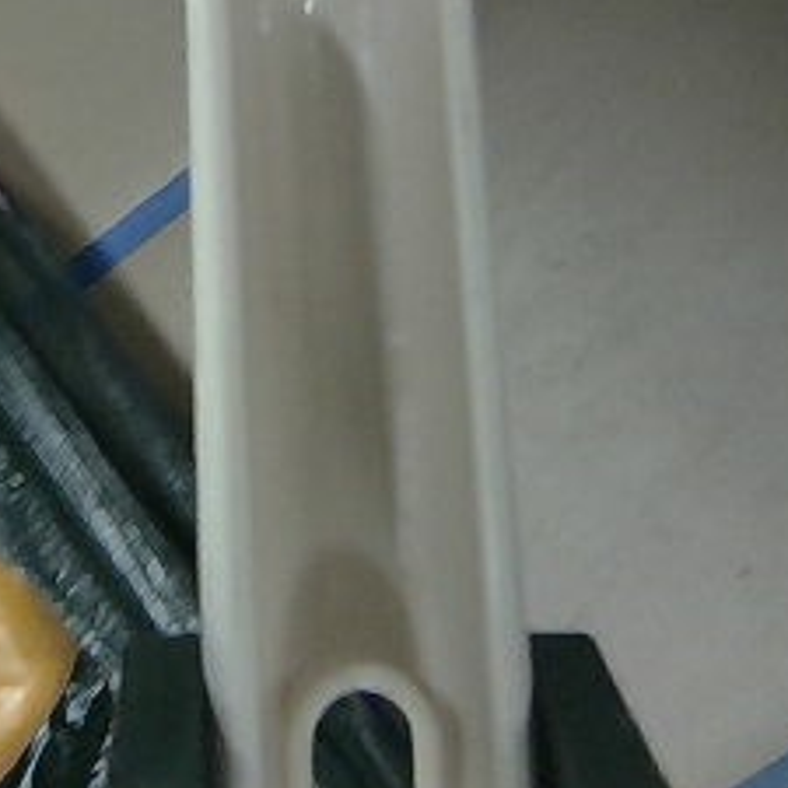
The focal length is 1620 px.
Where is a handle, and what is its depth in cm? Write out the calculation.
Position in the image: (358, 572)
Edge pixels: (199, 468), (503, 449)
Size in the image = √((503 - 199)² + (468 - 449)²) = 305 px
Physical size ≈ 2.7 cm
Depth = focal length × physical size / size in the image = 1620 × 2.7 / 305 = 14.3 cm
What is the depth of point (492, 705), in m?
0.141
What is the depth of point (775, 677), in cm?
46.2
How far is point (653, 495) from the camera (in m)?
0.464
